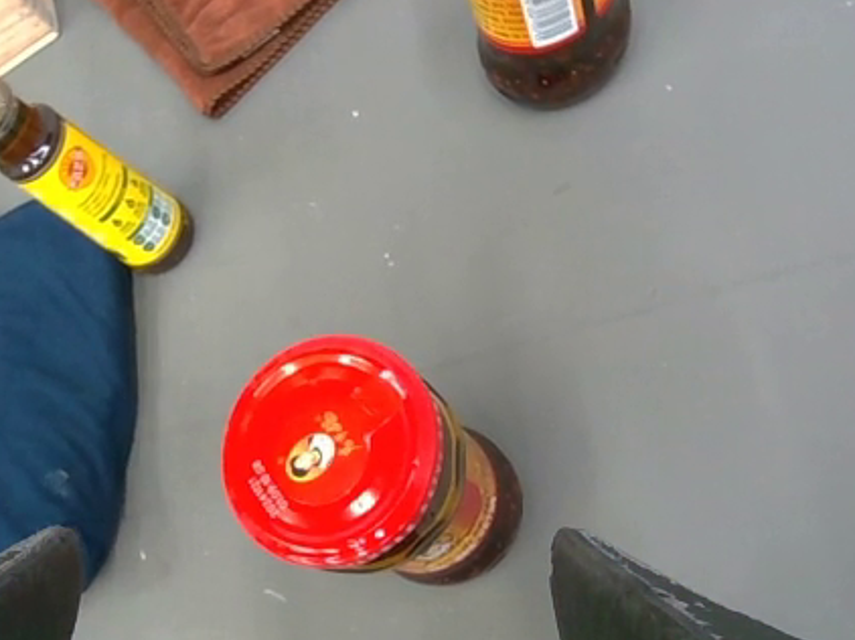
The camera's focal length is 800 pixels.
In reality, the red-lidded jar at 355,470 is 6.0 centimetres wide.
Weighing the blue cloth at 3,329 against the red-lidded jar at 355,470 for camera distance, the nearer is the red-lidded jar.
